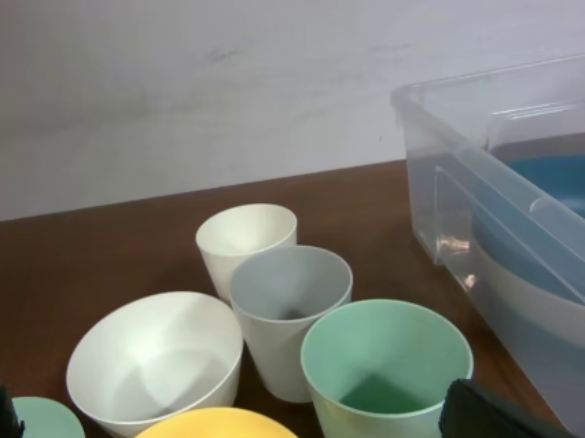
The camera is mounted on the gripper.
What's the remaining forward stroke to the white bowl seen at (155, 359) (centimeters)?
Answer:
roughly 20.8 cm
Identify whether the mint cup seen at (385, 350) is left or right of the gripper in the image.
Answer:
right
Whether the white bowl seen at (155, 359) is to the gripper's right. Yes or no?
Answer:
no
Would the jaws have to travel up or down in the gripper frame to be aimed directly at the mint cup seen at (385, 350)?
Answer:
down
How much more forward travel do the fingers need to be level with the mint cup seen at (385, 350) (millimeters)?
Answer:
roughly 132 mm
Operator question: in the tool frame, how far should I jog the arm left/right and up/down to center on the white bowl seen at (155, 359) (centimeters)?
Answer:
left 6.3 cm, then down 16.3 cm
